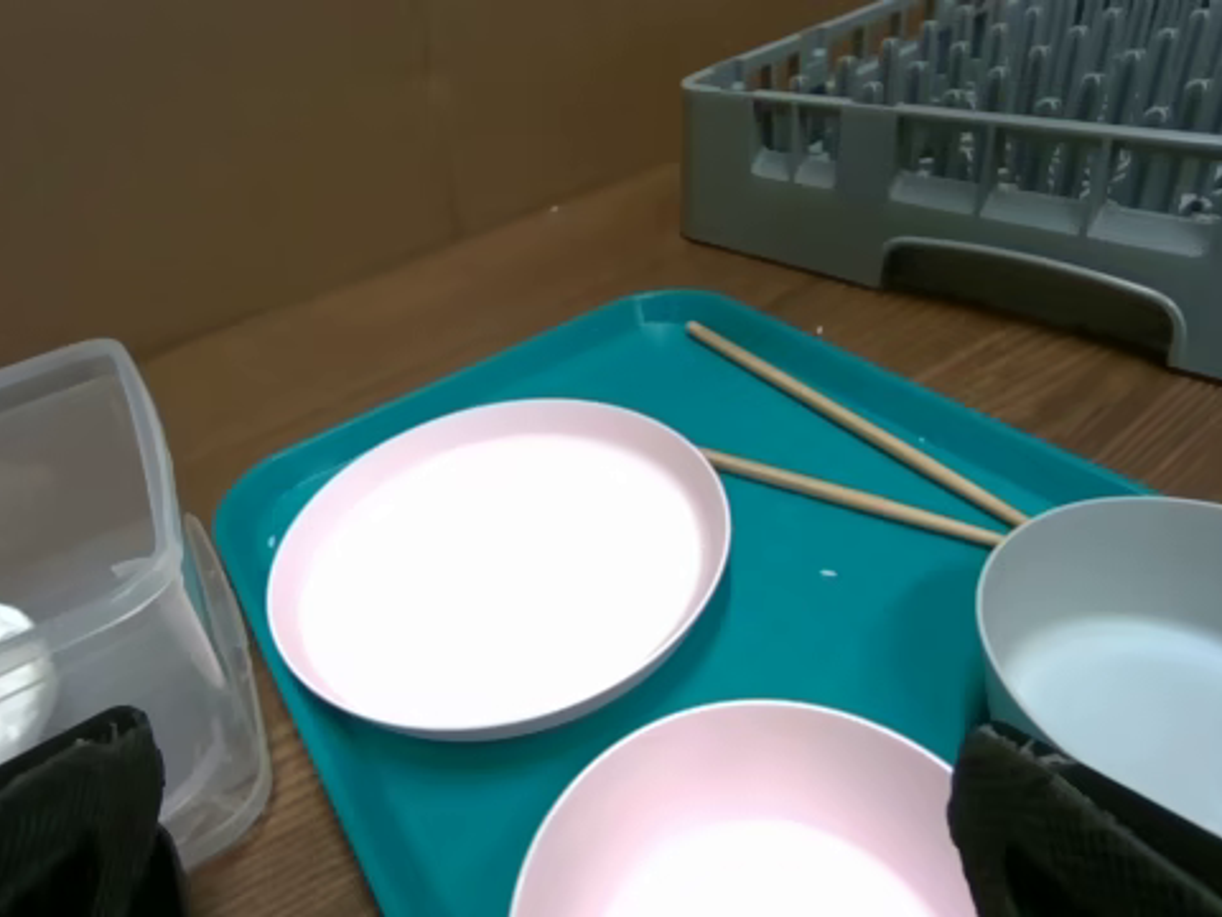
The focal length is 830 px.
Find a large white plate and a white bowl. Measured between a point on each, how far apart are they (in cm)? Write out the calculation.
Large white plate: at (502, 556), depth ≈ 34.8 cm
White bowl: at (765, 806), depth ≈ 22.7 cm
Offset in the image plane ≈ 9.8 cm
Depth offset = 34.8 - 22.7 = 12.1 cm
Total distance = sqrt(offset in the image plane^2 + depth offset^2) = sqrt(9.8^2 + 12.1^2) = 15.6 cm
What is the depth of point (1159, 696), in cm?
25.4
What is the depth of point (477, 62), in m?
0.606
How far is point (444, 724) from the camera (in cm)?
26.4
